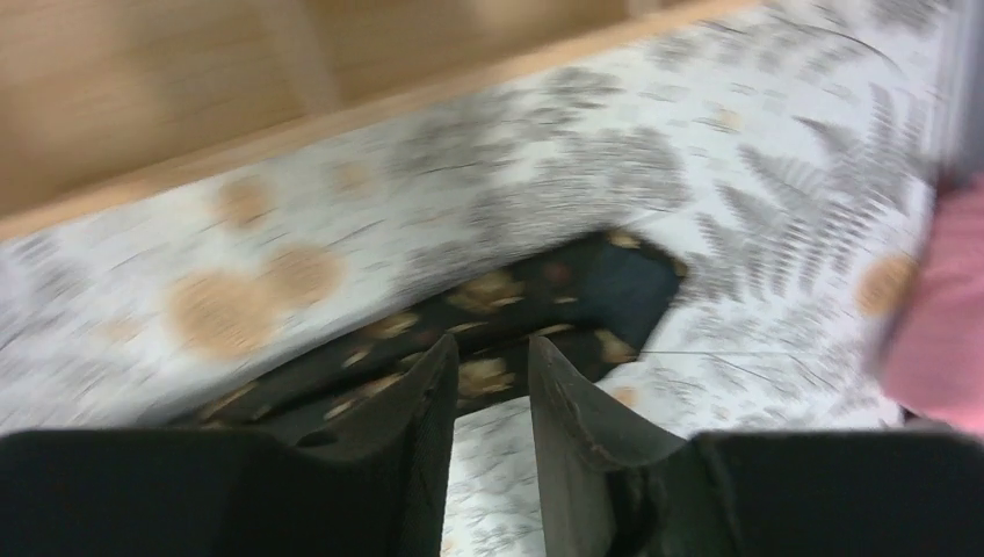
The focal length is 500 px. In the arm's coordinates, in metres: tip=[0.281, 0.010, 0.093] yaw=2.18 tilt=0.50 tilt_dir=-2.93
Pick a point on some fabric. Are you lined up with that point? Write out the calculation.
Fabric: at (934, 359)
Where the gripper would land: (454, 243)
Error right in the image ≈ 0.261 m
Error up in the image ≈ -0.077 m
Image right, in the arm's axes = (cos(yaw), sin(yaw)) = (cos(2.18), sin(2.18)) = (-0.572, 0.820)
Image up, in the arm's axes = (-sin(yaw), cos(yaw)) = (-0.820, -0.572)
Move = error right × image right + error up × image up = 0.261 × (-0.572, 0.820) + (-0.077) × (-0.820, -0.572) = (-0.086, 0.258) m
New position = tip + move = (0.281, 0.010) + (-0.086, 0.258) = (0.195, 0.268) m
Length of the move = √((-0.086)² + 0.258²) = 0.272 m
Lined up (within 0.02 m)? 0.272 ≥ 0.02, so no
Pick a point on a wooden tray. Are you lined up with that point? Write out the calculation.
Wooden tray: at (161, 92)
Where the gripper would land: (454, 243)
Error right in the image ≈ -0.106 m
Error up in the image ≈ 0.069 m
Image right, in the arm's axes = (cos(yaw), sin(yaw)) = (cos(2.18), sin(2.18)) = (-0.572, 0.820)
Image up, in the arm's axes = (-sin(yaw), cos(yaw)) = (-0.820, -0.572)
Move = error right × image right + error up × image up = -0.106 × (-0.572, 0.820) + 0.069 × (-0.820, -0.572) = (0.004, -0.126) m
New position = tip + move = (0.281, 0.010) + (0.004, -0.126) = (0.285, -0.116) m
Length of the move = √(0.004² + (-0.126)²) = 0.126 m
Lined up (within 0.02 m)? 0.126 ≥ 0.02, so no
